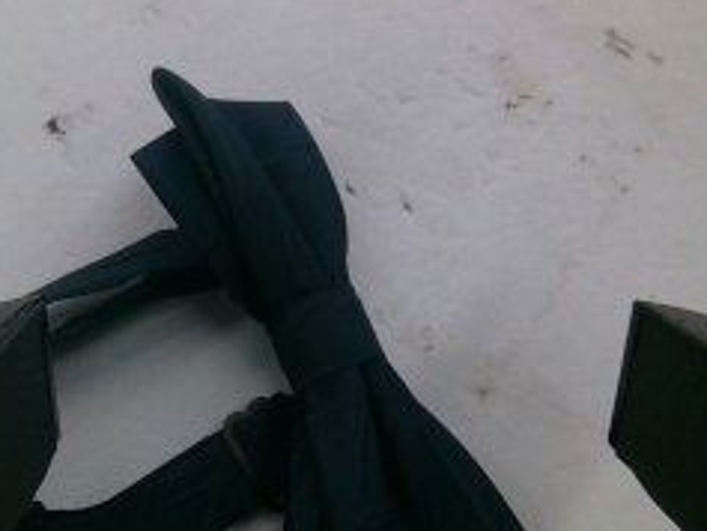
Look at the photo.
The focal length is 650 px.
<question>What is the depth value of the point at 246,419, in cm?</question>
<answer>Roughly 13.1 centimeters from the viewpoint.</answer>
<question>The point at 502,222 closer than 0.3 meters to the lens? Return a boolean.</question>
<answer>true</answer>
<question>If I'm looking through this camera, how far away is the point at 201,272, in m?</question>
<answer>The depth is 0.144 meters.</answer>
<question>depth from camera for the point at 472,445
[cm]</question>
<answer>It's about 14.3 centimeters away.</answer>
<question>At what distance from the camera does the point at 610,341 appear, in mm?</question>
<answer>Roughly 155 millimeters.</answer>
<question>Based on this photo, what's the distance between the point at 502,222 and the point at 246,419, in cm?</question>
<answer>Around 7.7 centimeters.</answer>
